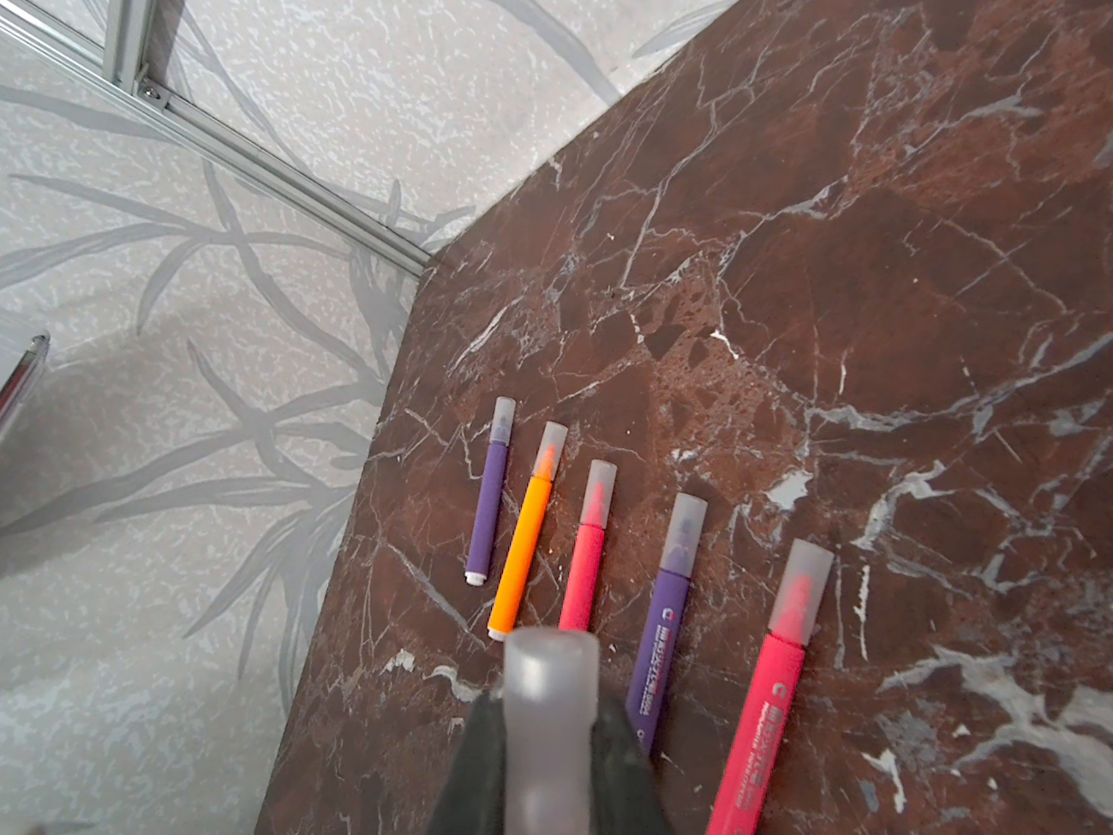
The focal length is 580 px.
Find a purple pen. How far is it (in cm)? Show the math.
Location: (478, 562)
Edge pixels: (474, 585), (506, 396)
Size in pixels = sqrt((506 - 474)^2 + (585 - 396)^2) = 192 px
Actual size: about 13.7 cm
Distance = focal length * actual size / size in pixels = 580 * 13.7 / 192 = 41.4 cm
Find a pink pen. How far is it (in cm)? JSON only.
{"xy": [735, 816], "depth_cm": 21.4}
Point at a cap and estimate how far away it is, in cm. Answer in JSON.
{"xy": [792, 619], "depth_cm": 22.5}
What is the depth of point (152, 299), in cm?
65.3
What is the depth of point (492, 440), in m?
0.46
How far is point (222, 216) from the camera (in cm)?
71.5
